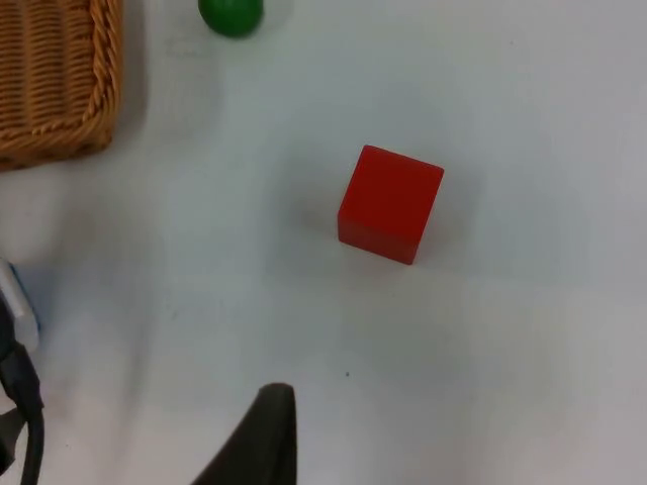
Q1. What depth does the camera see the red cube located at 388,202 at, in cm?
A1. The camera is 34.4 centimetres from the red cube located at 388,202.

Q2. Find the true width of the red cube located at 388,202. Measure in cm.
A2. Something like 4.9 centimetres.

